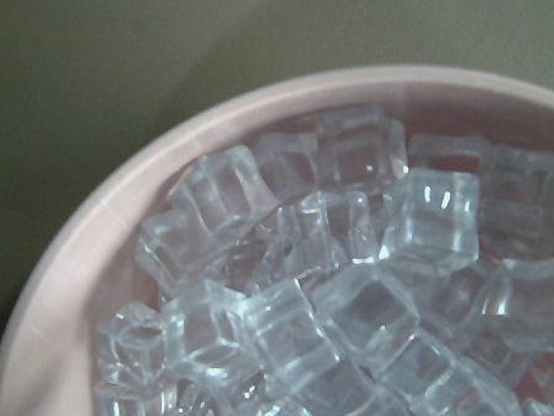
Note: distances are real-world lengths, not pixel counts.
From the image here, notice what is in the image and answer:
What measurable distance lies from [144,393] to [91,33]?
135mm

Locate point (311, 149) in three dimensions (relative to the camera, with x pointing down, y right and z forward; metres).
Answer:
(-0.017, 0.010, 0.165)

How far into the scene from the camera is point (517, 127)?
15.0 cm

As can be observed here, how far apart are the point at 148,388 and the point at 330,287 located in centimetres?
7.1

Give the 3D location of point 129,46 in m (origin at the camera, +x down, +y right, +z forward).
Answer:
(-0.063, -0.058, 0.217)

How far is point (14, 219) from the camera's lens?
8.91 inches

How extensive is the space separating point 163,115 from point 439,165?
109 millimetres

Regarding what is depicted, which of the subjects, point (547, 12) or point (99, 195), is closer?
point (99, 195)

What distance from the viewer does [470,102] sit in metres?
0.140

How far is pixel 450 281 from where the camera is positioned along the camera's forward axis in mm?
173

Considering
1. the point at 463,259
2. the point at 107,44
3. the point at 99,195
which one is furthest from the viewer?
the point at 107,44

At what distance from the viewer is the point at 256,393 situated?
17.6cm

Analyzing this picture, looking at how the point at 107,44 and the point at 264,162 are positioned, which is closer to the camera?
the point at 264,162

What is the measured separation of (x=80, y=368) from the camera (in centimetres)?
18.1

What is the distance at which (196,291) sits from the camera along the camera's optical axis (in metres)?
0.175

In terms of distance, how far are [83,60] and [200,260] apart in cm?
9.9

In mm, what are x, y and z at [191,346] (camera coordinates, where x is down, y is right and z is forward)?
(42, -26, 173)

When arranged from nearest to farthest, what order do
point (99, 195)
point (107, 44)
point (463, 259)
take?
1. point (99, 195)
2. point (463, 259)
3. point (107, 44)

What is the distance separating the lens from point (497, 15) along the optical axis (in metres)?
0.220

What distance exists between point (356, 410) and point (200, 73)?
0.439 ft

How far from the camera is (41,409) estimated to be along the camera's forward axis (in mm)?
157

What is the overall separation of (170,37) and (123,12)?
0.067 feet

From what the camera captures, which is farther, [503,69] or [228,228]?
[503,69]
